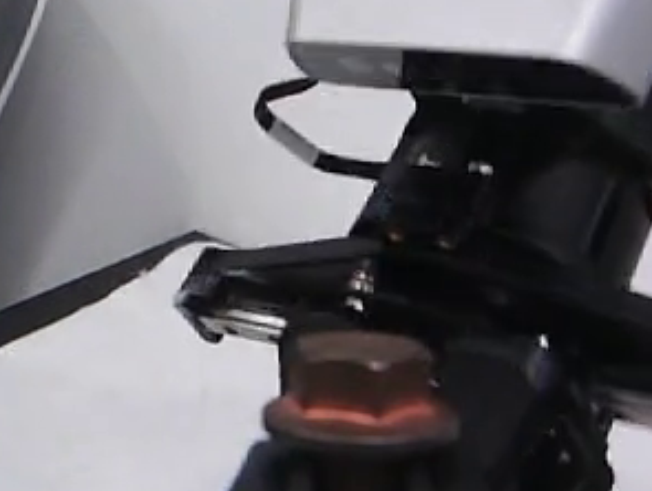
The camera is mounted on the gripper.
How far from the camera would you say the surface at (608, 317) is? (Unit: inches) Round it.

In camera coordinates, the surface at (608, 317) has a depth of 9 inches.

How far from the camera would you say the bolt located at (350, 390) is? (Unit: inches) Round it.

In camera coordinates, the bolt located at (350, 390) has a depth of 4 inches.

How far from the camera would you say the surface at (303, 370) is? (Unit: inches) Round it.

In camera coordinates, the surface at (303, 370) has a depth of 4 inches.

How far from the camera would you say the surface at (354, 29) is? (Unit: inches) Round it.

In camera coordinates, the surface at (354, 29) has a depth of 8 inches.

How far from the camera would you say the surface at (102, 379) is? (Unit: inches) Round it.

In camera coordinates, the surface at (102, 379) has a depth of 25 inches.

How far from the camera would you say the surface at (98, 354) is? (Unit: inches) Round it.

In camera coordinates, the surface at (98, 354) has a depth of 26 inches.

